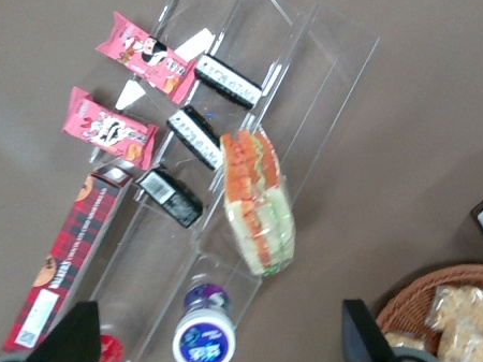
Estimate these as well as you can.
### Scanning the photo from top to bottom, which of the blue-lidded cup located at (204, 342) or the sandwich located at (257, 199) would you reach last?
the blue-lidded cup

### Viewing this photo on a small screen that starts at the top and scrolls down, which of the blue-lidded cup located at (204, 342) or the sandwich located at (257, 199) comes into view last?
the blue-lidded cup

